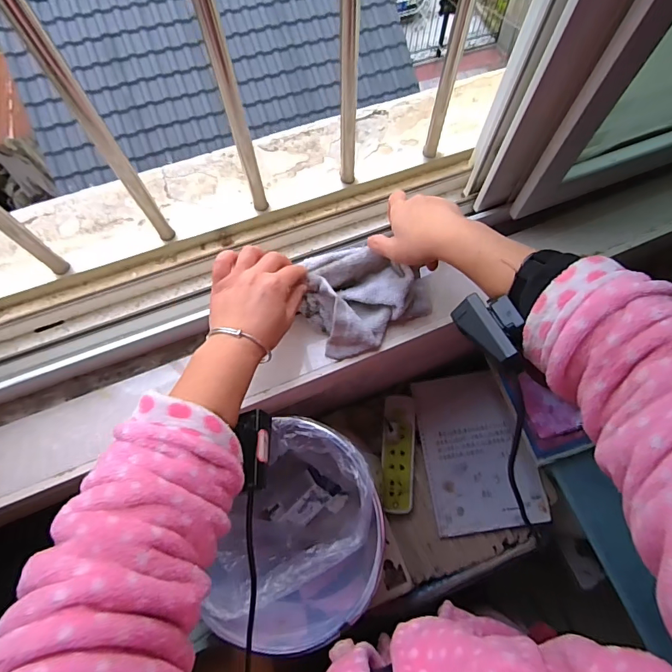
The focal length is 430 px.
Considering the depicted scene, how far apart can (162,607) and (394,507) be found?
51.7 centimetres

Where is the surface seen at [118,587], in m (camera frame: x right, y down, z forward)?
(-0.120, 0.137, 0.263)

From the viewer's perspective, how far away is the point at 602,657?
20.9 centimetres

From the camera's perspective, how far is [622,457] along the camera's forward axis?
0.822 ft

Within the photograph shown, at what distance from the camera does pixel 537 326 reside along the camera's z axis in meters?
0.312

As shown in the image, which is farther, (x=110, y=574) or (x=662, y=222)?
(x=662, y=222)

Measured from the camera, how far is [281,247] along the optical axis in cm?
53.9

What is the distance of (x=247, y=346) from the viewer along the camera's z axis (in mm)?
400

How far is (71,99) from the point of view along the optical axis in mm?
367

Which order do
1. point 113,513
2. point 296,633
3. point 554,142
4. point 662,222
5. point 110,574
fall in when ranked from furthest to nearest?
point 662,222
point 296,633
point 554,142
point 113,513
point 110,574

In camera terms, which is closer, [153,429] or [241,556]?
[153,429]

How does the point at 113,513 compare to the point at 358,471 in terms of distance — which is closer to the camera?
the point at 113,513

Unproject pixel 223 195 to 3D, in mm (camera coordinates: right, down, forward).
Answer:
(-158, -205, 610)

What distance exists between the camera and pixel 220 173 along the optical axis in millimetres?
632

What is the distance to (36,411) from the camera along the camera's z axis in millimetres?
505

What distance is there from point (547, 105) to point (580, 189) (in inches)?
7.75

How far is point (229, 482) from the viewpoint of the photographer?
13.55 inches

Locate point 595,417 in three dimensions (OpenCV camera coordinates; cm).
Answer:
(17.8, 5.4, 29.1)

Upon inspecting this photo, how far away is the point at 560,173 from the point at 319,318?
326 mm

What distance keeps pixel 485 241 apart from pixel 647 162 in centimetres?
40.3

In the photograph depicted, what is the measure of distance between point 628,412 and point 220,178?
0.579 metres

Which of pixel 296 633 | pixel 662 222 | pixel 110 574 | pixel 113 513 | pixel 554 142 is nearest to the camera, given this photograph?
pixel 110 574

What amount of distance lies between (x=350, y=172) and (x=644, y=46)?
0.344 m
